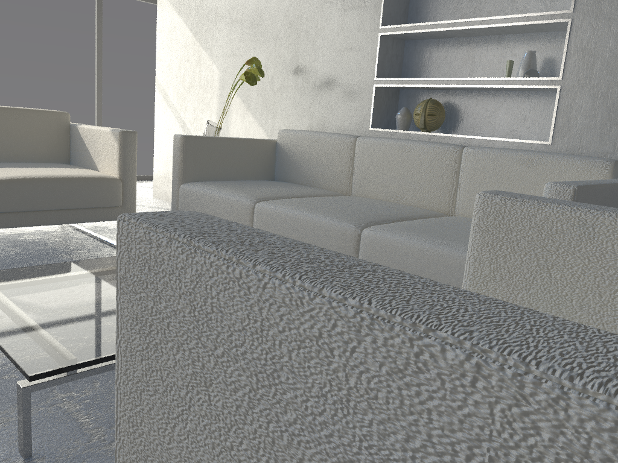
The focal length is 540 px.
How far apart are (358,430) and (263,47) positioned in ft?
10.8

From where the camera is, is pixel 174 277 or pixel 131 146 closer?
pixel 174 277

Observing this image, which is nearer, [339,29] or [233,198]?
[233,198]

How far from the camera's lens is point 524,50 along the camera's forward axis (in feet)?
7.91

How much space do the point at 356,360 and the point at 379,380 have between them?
2cm

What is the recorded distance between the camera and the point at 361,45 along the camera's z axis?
2785 mm

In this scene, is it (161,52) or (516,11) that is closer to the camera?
(516,11)

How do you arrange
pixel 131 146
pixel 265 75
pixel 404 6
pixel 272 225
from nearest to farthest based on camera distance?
1. pixel 272 225
2. pixel 131 146
3. pixel 404 6
4. pixel 265 75

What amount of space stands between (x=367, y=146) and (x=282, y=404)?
2.25 metres

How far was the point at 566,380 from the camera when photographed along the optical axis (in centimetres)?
22

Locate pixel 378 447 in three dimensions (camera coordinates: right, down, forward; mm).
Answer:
(37, 115, 286)

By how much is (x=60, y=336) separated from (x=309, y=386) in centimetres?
102

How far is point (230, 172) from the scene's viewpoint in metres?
2.78

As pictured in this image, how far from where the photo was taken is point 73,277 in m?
1.59

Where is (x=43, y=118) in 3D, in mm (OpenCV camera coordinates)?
(-1414, -602, 2848)

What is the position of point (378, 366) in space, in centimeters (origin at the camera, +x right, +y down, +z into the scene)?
(4, 7, 28)

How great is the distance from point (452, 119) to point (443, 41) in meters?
0.39

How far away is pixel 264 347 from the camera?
1.14ft

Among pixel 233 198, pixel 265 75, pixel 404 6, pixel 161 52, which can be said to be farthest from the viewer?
pixel 161 52

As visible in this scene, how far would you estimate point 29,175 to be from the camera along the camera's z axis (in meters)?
2.33

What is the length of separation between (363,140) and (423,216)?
599 millimetres

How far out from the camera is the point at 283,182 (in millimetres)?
2794

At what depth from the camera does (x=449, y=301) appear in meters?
0.30
